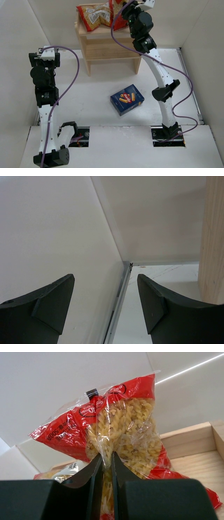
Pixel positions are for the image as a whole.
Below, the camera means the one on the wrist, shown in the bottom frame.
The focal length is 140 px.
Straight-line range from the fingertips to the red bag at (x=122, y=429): 3.3 centimeters.
